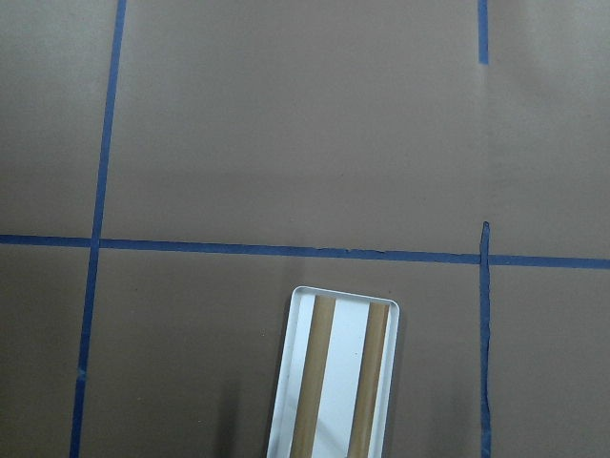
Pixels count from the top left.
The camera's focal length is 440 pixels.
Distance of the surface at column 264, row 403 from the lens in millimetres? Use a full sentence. The camera is separated from the surface at column 264, row 403 by 437 mm.
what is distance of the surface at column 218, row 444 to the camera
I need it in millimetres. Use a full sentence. From where the picture was taken, the surface at column 218, row 444 is about 435 mm away.
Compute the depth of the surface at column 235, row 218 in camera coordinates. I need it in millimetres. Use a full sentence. The surface at column 235, row 218 has a depth from the camera of 463 mm.
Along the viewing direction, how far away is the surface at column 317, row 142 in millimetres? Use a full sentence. In camera coordinates, the surface at column 317, row 142 has a depth of 468 mm.
